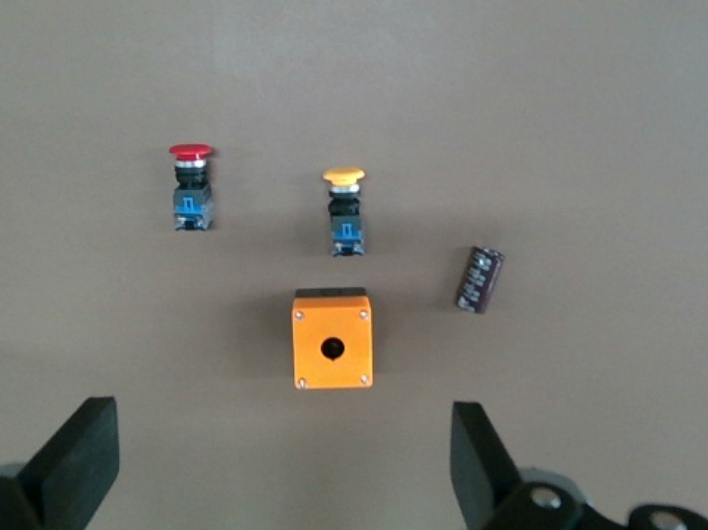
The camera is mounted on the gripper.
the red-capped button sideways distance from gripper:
Left: 11.3 cm.
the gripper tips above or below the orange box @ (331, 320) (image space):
Below.
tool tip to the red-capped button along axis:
36.5 cm.
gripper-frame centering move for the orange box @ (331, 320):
Right: 1.8 cm, down: 8.2 cm.
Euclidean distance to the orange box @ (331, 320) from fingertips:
35.6 cm.
